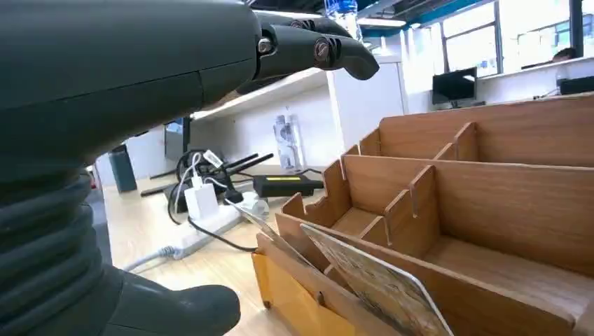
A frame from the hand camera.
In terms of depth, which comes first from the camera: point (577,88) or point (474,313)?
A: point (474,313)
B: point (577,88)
A

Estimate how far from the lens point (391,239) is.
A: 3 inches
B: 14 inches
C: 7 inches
C

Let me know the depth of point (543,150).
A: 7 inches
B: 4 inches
A

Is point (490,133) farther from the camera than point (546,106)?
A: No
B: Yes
B

